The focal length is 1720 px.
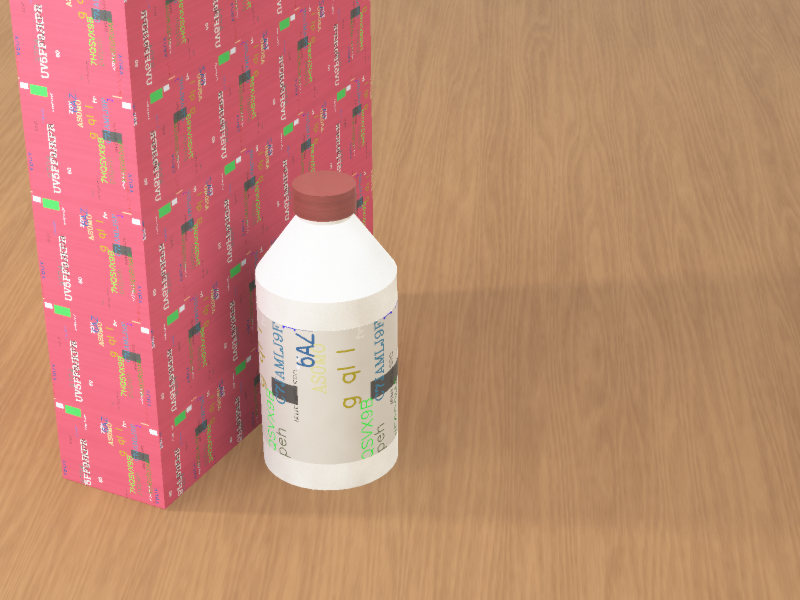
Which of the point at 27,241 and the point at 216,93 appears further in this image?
the point at 27,241

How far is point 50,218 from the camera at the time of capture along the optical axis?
778 mm

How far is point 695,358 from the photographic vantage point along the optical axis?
95.4cm

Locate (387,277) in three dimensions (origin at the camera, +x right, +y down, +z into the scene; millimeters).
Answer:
(-6, -11, 809)

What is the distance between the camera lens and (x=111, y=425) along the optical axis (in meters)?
0.816

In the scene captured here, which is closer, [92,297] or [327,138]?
[92,297]

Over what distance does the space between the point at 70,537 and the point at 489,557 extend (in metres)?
0.196

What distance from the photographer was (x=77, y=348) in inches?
31.70

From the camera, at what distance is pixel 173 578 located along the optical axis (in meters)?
0.776

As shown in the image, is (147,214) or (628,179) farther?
(628,179)

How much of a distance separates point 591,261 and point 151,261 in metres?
0.374

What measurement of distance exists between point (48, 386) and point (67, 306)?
144 mm

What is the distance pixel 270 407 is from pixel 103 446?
8.2 centimetres

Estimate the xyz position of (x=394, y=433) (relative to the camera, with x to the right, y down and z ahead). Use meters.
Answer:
(-0.003, 0.066, 0.851)

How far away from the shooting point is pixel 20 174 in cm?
118.6

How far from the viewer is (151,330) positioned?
77.9cm

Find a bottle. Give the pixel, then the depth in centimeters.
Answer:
[328,342], 80.1 centimeters

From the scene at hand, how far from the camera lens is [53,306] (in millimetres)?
801
